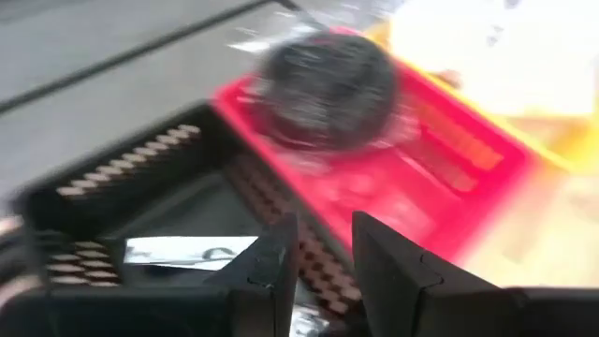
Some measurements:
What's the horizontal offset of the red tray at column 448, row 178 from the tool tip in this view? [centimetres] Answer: Right 9.1 cm.
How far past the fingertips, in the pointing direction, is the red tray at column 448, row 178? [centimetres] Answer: 9.7 cm.
